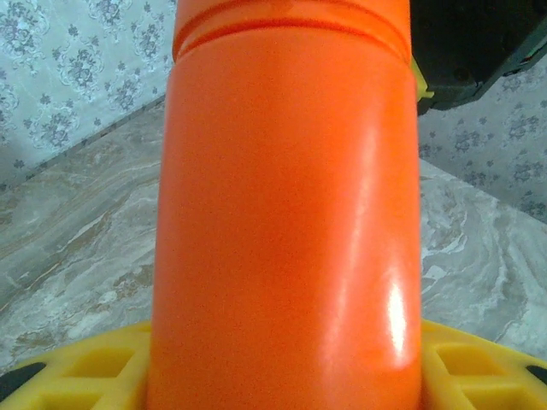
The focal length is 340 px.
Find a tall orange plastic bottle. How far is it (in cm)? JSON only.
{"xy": [287, 284], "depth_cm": 5.1}
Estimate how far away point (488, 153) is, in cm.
61.0
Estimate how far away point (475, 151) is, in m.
0.618
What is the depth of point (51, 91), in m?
0.399
